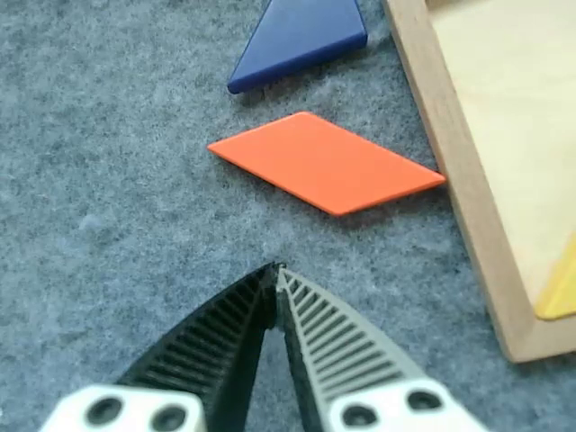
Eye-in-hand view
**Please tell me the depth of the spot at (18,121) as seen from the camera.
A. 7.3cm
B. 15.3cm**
B

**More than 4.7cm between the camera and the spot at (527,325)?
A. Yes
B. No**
A

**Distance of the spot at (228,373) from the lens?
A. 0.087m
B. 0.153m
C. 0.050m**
A

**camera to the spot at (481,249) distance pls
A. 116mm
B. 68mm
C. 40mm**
A

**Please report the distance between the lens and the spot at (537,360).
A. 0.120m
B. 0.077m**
A

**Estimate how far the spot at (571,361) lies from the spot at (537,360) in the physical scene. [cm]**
0.9cm

